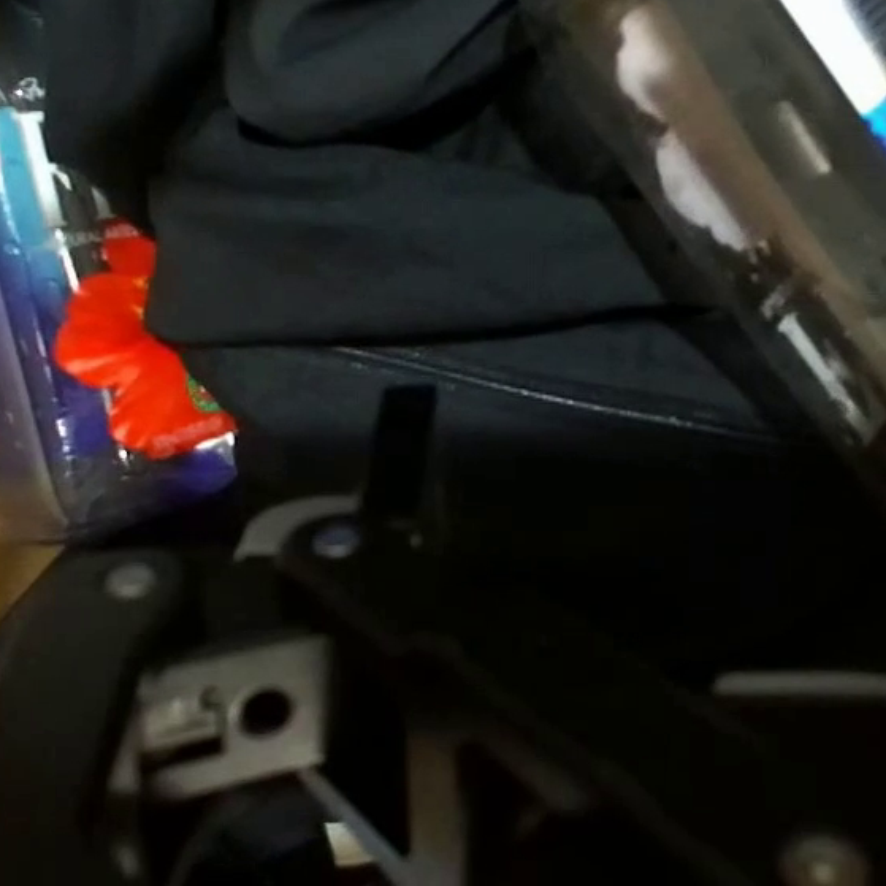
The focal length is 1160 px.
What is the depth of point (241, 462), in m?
0.281
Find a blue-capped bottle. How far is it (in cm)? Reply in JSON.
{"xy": [97, 436], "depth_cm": 29.1}
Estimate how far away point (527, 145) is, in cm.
21.9
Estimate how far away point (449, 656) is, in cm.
9.1
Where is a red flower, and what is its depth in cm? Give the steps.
Position in the image: (167, 416)
Opposite edges: (92, 276), (172, 455)
Size in the image = √((172 − 92)² + (455 − 276)²) = 196 px
Real size ≈ 4.9 cm
Depth = focal length × real size ÷ size in the image = 1160 × 4.9 ÷ 196 = 29.0 cm
